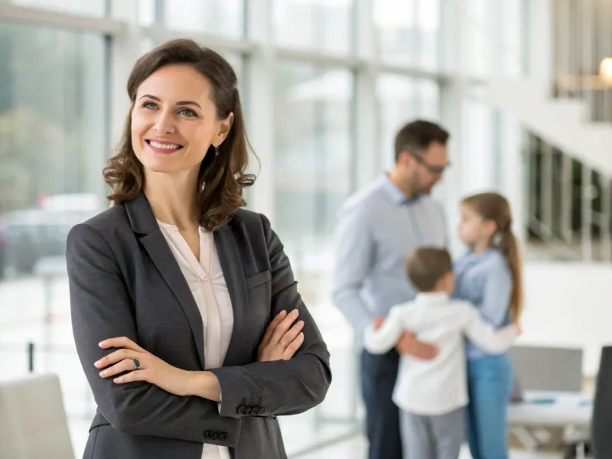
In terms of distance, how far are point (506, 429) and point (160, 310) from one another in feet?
12.1

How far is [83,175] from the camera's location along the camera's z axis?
706cm

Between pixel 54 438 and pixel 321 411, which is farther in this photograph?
pixel 321 411

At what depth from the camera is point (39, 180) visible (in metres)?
6.76

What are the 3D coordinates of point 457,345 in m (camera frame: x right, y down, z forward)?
(0.66, 0.50, 6.37)

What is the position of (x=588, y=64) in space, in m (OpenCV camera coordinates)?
(2.91, -1.70, 15.09)

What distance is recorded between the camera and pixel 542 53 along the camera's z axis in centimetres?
1507

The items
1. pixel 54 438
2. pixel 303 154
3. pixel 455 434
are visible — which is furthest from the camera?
pixel 303 154

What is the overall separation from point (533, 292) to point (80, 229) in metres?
11.0

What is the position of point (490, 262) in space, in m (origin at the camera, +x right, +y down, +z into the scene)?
(0.83, 0.15, 6.58)

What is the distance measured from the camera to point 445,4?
41.1 ft

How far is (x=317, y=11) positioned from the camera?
9984mm

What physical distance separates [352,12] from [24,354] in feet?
16.2

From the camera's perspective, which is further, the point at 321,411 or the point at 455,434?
the point at 321,411

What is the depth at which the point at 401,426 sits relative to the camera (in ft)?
21.4

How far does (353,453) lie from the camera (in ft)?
31.6

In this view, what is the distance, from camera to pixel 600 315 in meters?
13.4

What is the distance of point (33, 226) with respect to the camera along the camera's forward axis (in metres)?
6.68

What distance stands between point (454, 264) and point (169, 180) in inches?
153

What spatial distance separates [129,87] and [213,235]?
378 millimetres

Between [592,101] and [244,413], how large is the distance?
12.4 m

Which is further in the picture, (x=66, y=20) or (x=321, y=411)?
(x=321, y=411)

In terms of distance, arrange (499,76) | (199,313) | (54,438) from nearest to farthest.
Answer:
(199,313), (54,438), (499,76)
